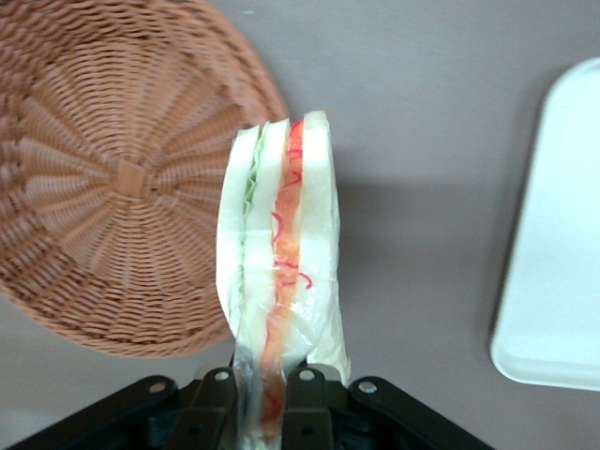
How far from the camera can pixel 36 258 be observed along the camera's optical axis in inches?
12.79

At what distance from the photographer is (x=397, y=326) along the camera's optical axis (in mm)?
334

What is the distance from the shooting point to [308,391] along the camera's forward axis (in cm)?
10.8

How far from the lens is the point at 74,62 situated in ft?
0.930

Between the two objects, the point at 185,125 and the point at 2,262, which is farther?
the point at 2,262

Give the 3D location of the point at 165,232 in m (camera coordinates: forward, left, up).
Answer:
(0.317, 0.120, -0.002)

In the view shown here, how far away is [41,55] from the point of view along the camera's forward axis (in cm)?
28.0

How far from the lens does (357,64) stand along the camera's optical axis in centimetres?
27.5

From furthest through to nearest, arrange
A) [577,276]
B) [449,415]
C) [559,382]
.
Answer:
1. [449,415]
2. [559,382]
3. [577,276]

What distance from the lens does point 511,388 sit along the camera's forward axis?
1.112 feet

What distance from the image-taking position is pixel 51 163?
1.024 feet

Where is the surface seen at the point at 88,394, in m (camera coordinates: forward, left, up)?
(0.401, 0.238, -0.182)

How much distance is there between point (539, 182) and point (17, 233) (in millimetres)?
440

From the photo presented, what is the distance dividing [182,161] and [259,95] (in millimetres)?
100

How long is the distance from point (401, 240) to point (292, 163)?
0.571ft

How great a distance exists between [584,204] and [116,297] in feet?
1.334

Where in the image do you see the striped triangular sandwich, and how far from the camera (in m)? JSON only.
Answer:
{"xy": [281, 282], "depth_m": 0.139}

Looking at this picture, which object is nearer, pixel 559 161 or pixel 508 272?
pixel 559 161
